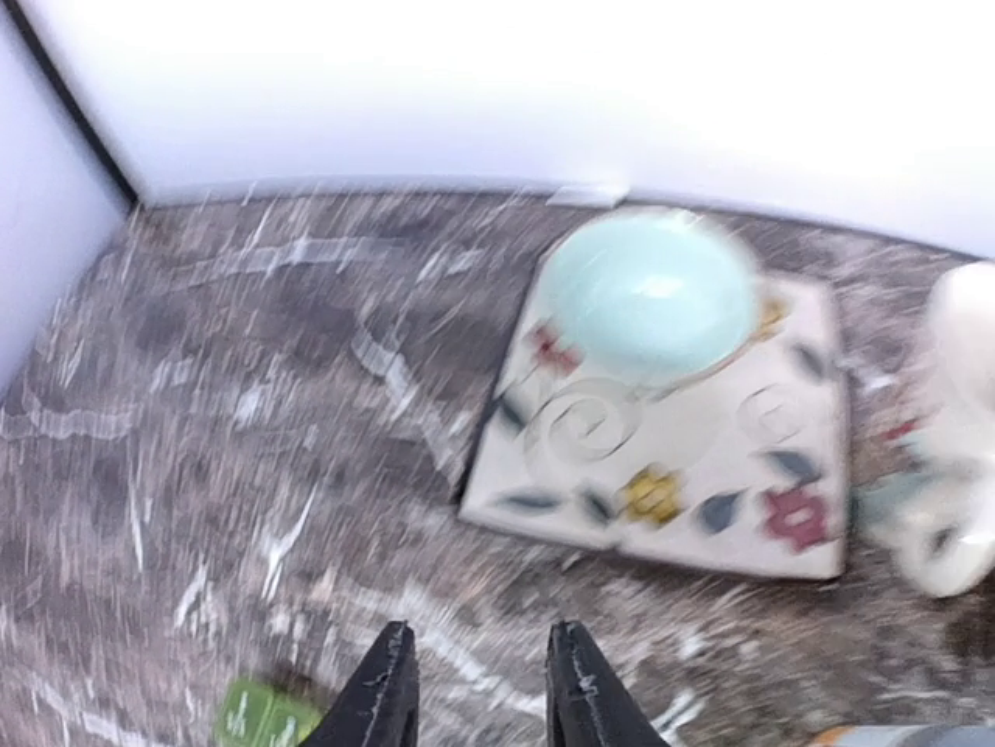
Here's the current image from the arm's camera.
Depth of the bowl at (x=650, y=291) from the viewer in centimeters? Answer in JSON.
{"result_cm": 29.9}
The bowl: lateral and vertical shift needed to align the TCP in centimeters? Answer in JSON. Use signs: + is right and up.
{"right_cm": 9.7, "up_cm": 0.2}
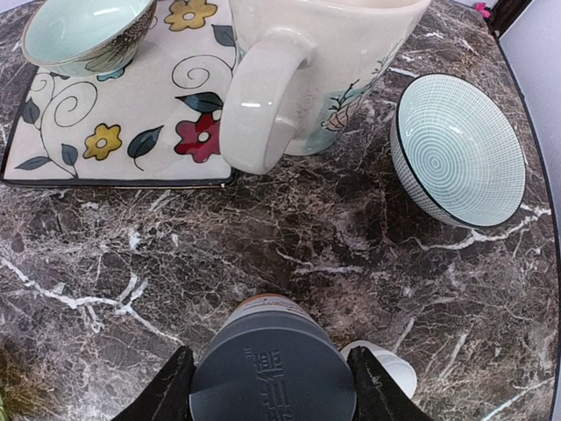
Depth of the mug at (x=314, y=56) from the viewer in centimeters? Answer in JSON.
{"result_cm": 10.4}
The blue striped bowl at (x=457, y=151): lateral and vertical shift needed to align the TCP in centimeters? Answer in JSON. Count right and up as positive.
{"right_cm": 14.3, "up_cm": 4.3}
